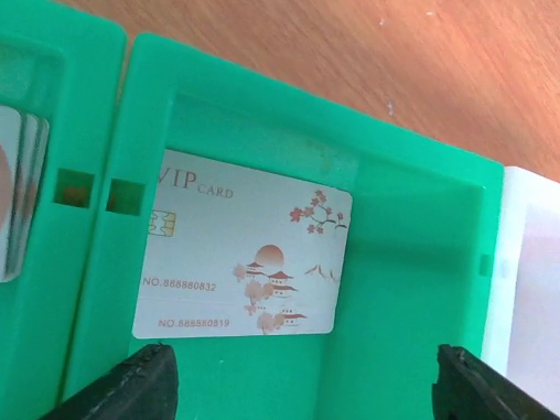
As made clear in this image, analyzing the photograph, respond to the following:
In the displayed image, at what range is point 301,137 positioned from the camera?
0.116m

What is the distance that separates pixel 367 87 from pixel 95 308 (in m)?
0.170

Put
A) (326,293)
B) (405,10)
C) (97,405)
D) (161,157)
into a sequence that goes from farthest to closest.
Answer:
(405,10) → (326,293) → (161,157) → (97,405)

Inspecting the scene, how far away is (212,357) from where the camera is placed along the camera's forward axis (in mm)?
175

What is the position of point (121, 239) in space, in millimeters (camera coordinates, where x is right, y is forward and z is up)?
(-32, 89, -6)

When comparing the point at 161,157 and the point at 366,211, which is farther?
the point at 366,211

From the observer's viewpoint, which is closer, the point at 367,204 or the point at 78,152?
the point at 78,152

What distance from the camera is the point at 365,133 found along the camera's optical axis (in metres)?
0.117

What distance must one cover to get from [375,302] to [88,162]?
13.1 centimetres

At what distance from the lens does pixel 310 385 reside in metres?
0.195

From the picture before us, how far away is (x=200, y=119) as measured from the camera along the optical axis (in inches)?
4.62

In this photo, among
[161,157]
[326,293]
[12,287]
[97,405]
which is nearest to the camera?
[97,405]

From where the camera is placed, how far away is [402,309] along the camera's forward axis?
0.166m

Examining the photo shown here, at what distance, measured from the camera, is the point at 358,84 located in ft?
0.693

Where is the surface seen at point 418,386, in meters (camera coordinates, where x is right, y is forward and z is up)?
(0.050, 0.151, -0.064)

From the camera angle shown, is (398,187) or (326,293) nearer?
(398,187)

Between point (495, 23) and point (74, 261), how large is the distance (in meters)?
0.269

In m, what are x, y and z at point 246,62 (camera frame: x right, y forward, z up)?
(-0.014, 0.186, 0.063)

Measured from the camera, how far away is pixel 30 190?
0.450 ft

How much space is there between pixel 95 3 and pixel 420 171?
13.1 cm

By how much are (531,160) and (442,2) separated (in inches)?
4.53

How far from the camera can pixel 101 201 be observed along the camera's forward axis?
0.288 ft

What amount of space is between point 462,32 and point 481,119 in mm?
51
